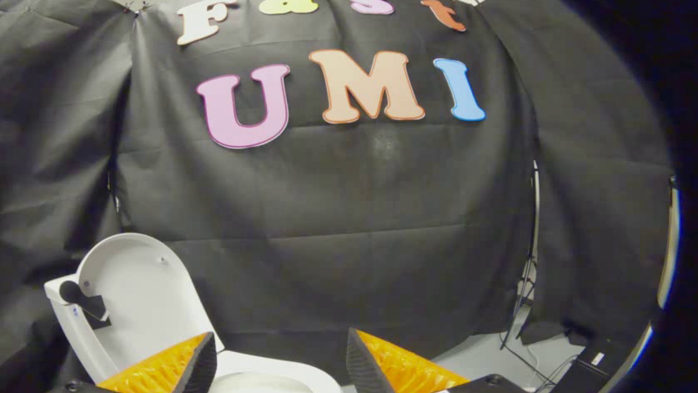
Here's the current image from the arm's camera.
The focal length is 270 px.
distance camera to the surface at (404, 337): 0.82 m
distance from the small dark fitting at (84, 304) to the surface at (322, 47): 1.03 m
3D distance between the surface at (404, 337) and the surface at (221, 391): 0.64 m
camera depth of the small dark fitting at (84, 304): 0.26 m
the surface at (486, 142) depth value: 0.89 m
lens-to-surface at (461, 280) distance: 0.86 m
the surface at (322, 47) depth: 0.80 m
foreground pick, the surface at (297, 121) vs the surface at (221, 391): the surface at (221, 391)
